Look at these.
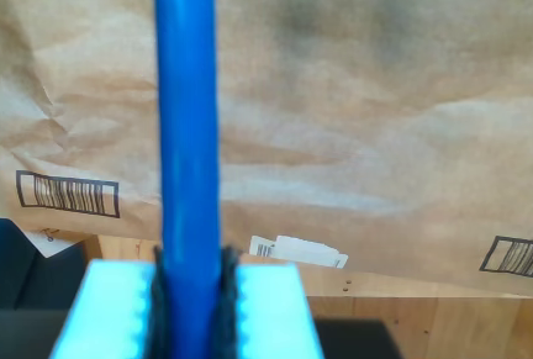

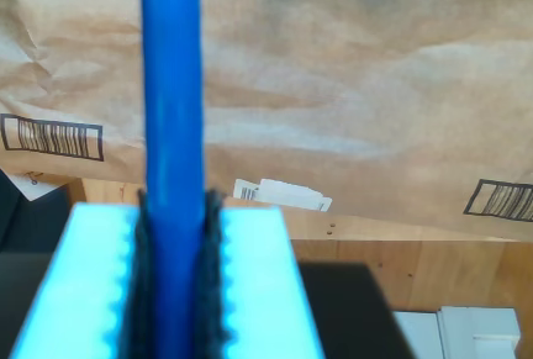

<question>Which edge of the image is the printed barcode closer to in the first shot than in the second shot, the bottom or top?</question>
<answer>bottom</answer>
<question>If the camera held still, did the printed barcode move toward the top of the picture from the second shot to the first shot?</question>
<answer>no</answer>
